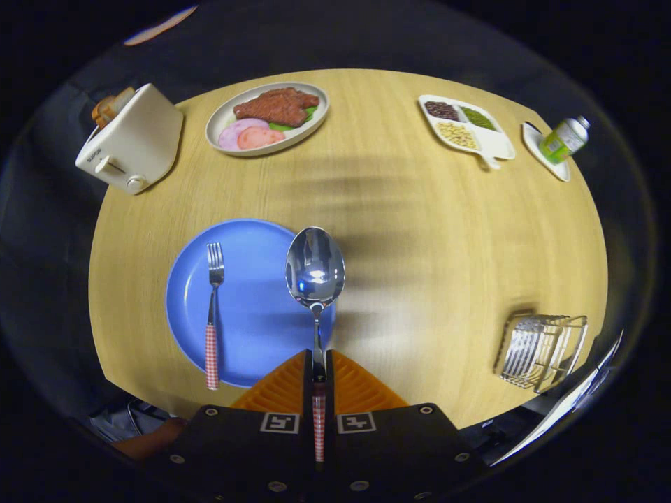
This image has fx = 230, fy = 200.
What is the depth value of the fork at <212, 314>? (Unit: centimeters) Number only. 22.9
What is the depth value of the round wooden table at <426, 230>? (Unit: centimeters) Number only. 25.5
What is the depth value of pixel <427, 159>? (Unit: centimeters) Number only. 27.3
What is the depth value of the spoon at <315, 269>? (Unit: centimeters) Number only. 16.4
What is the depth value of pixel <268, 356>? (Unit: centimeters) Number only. 22.5
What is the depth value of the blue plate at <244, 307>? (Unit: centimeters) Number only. 24.1
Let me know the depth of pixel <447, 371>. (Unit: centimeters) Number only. 22.0
